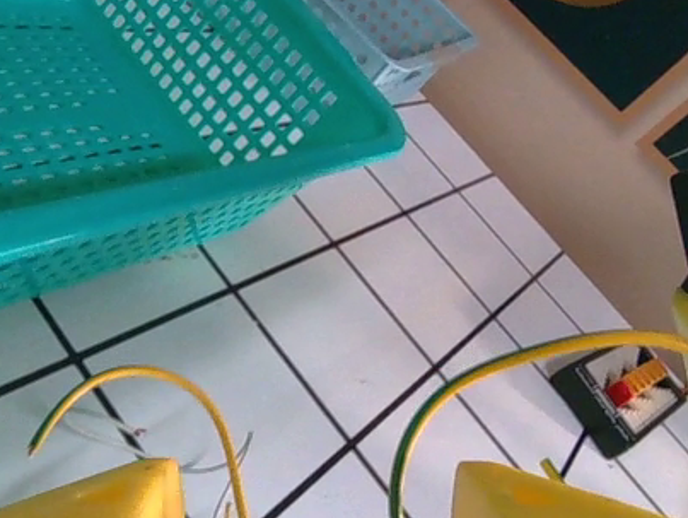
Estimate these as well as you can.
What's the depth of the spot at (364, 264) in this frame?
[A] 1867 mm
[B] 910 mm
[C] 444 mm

[C]

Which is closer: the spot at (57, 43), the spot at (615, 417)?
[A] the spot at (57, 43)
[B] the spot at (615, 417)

[A]

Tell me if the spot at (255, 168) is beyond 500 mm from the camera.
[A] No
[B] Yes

[A]

